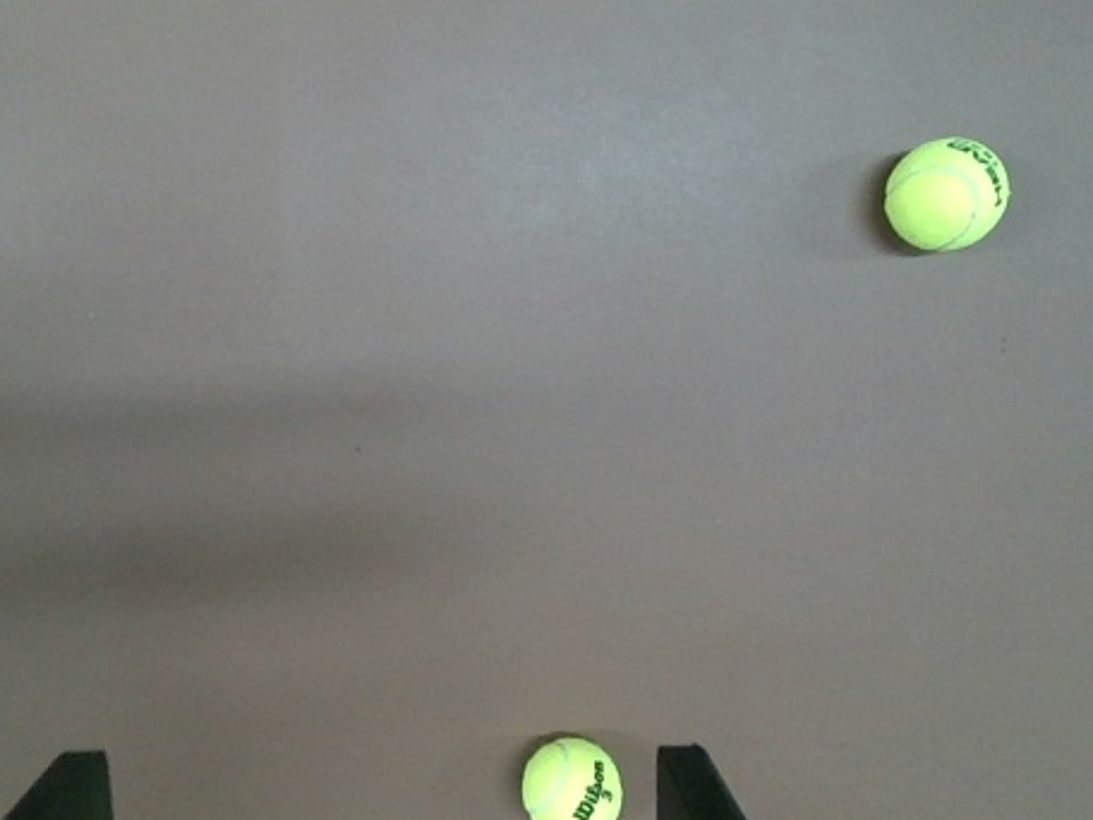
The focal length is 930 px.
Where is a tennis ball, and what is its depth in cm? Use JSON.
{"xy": [950, 190], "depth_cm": 54.1}
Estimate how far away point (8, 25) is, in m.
0.589
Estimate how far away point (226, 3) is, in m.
0.584
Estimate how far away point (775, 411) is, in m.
0.621
